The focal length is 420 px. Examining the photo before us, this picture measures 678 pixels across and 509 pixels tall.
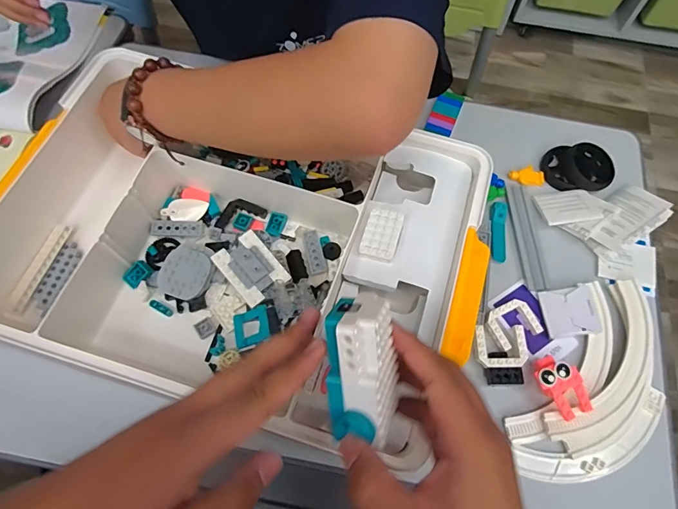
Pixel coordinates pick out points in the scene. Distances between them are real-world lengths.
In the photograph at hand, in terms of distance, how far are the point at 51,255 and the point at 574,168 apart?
55.6 cm

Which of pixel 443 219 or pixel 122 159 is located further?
pixel 122 159

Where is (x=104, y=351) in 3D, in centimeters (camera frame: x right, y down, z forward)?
(-21.5, 9.0, 40.0)

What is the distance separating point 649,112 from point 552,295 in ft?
4.078

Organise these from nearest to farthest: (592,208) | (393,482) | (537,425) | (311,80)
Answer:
(393,482) → (311,80) → (537,425) → (592,208)

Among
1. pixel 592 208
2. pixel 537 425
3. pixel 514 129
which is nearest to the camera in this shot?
pixel 537 425

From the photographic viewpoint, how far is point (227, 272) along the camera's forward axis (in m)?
0.403

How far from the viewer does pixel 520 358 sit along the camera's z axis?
38.6cm

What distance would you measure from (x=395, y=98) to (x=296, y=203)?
194 mm

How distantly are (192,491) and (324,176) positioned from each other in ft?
1.050

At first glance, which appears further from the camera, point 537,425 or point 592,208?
point 592,208

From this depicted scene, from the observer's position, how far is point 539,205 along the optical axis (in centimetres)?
46.0

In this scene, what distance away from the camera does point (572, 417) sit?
13.99 inches

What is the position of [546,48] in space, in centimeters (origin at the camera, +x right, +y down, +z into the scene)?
(70.4, -69.3, 138.0)

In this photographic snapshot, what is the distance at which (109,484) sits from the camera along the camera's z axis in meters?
0.190

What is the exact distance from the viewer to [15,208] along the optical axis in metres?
0.394

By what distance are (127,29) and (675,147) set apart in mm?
1445

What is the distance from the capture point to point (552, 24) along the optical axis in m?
1.333

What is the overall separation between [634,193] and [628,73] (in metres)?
1.162

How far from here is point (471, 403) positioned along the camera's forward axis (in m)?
0.224

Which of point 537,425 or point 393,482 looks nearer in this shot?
point 393,482

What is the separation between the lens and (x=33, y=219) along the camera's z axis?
0.414 metres

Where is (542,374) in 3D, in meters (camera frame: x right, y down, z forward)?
(0.183, 0.108, 0.363)
